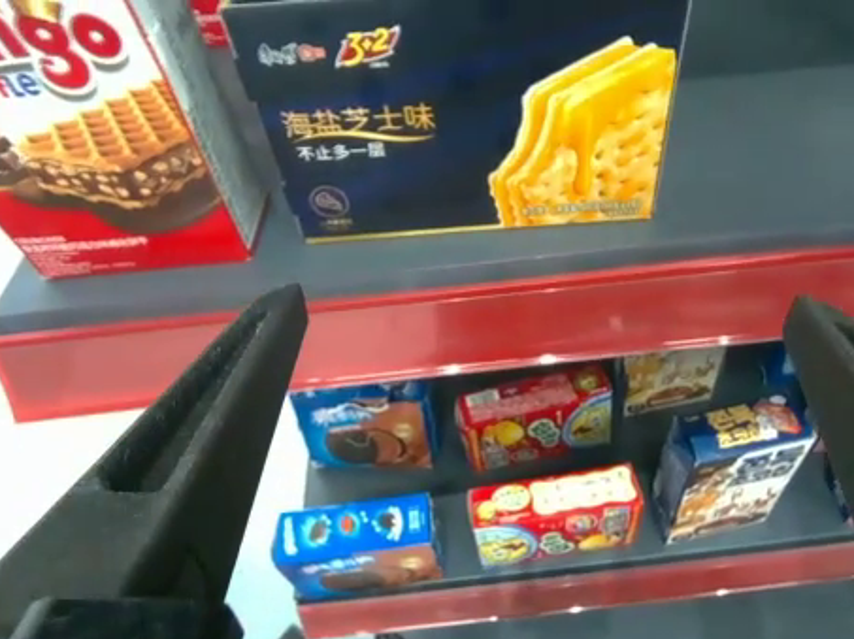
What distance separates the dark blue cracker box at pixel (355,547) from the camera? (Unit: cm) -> 52.1 cm
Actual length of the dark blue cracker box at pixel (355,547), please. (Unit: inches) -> 5.3 in
